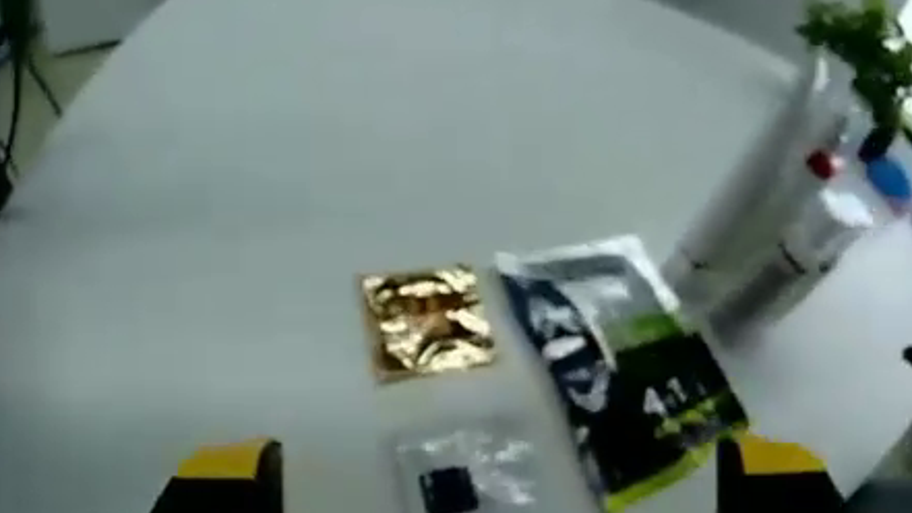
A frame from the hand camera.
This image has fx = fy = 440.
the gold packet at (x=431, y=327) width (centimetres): 6.0
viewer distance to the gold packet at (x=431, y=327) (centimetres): 22.4
